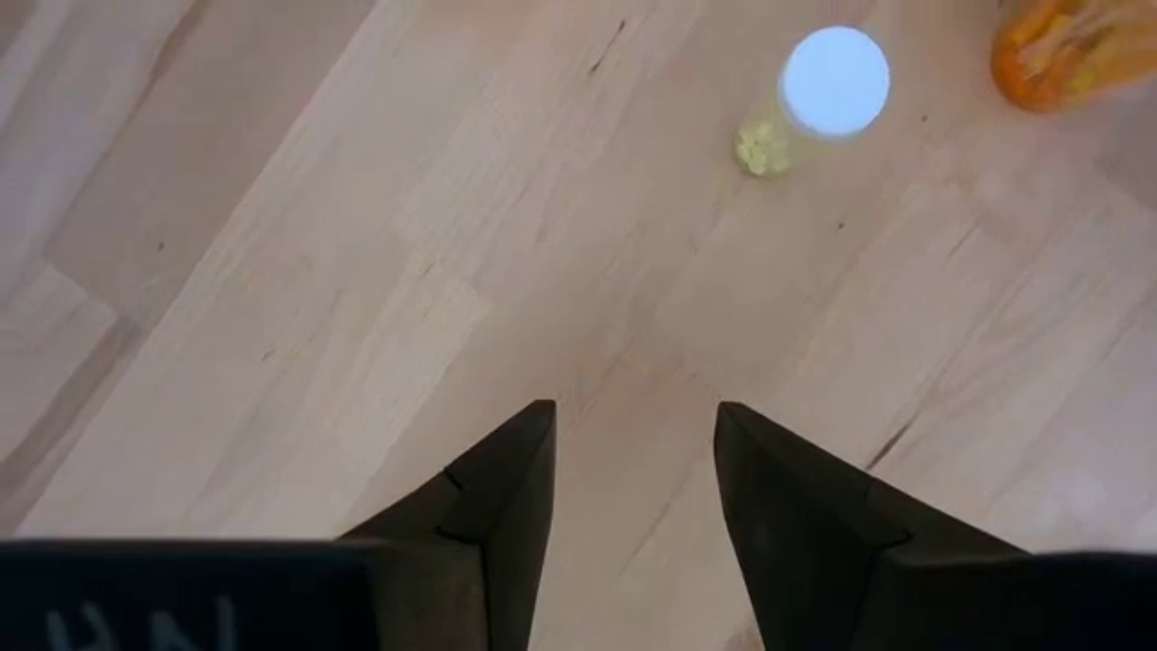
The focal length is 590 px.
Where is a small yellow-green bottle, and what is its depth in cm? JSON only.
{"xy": [834, 84], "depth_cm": 14.4}
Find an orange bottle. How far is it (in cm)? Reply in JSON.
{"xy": [1074, 47], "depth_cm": 19.0}
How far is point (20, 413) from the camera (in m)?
0.210
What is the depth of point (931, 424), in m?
0.212
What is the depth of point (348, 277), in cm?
20.8
